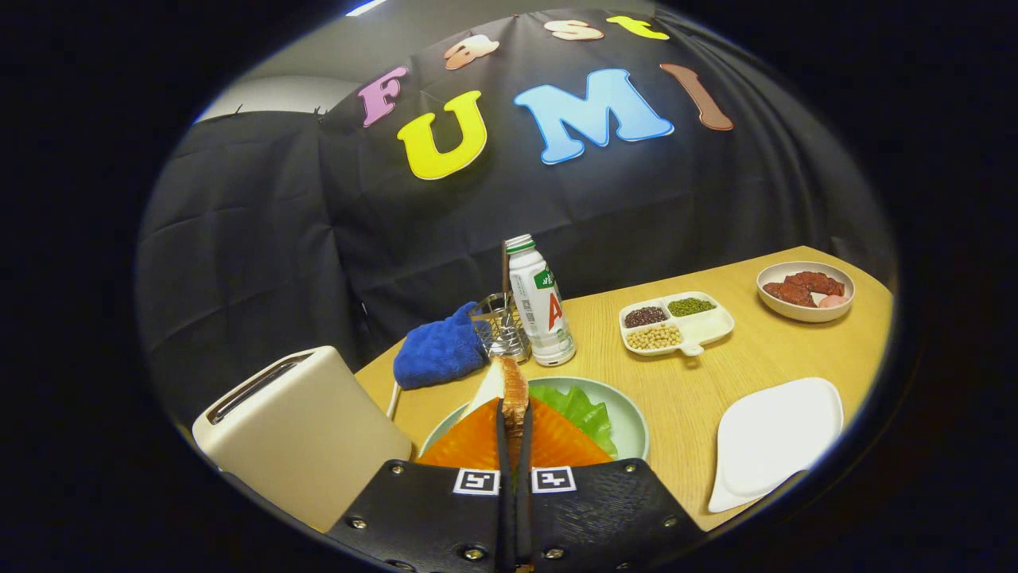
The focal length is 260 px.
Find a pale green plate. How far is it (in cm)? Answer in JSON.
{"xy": [633, 426], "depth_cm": 17.8}
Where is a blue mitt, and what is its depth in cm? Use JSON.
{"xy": [439, 351], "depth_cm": 41.3}
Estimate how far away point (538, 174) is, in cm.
58.0
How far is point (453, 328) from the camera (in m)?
0.46
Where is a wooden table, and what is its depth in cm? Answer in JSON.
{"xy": [715, 374], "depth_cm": 20.9}
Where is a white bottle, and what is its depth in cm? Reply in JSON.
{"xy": [542, 302], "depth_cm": 34.0}
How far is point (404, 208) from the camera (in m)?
0.74
